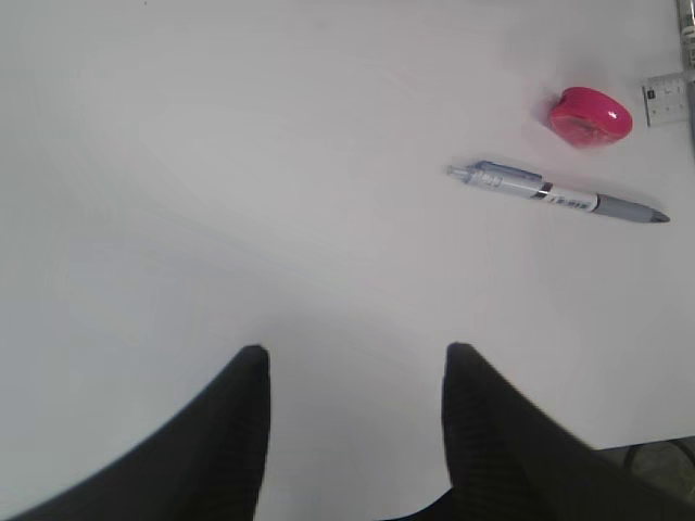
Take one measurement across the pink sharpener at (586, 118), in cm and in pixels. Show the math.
Physical size ≈ 3.6 cm
Edges: (569, 143), (605, 94)
Size in the image = √((605 − 569)² + (143 − 94)²) = 61 px
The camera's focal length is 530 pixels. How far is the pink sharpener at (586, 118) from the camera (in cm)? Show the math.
Depth = focal length × physical size / size in the image = 530 × 3.6 / 61 = 31.3 cm
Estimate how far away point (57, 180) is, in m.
0.271
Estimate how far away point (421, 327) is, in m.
0.316
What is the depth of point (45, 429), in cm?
27.8
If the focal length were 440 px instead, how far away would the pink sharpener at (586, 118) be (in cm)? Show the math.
Depth = focal length × physical size / size in the image = 440 × 3.6 / 61 = 26.0 cm
